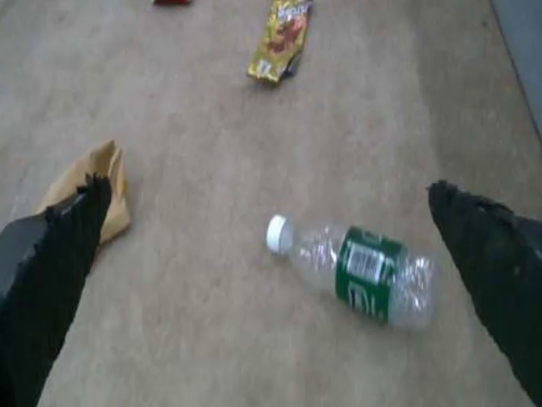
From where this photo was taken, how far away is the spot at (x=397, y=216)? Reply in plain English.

From the lens, the spot at (x=397, y=216) is about 46.8 cm away.

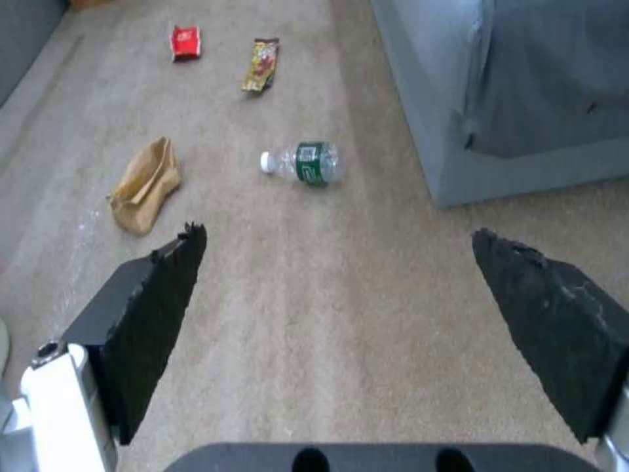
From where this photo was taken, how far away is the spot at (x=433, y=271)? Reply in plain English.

From the lens, the spot at (x=433, y=271) is about 52.7 cm away.

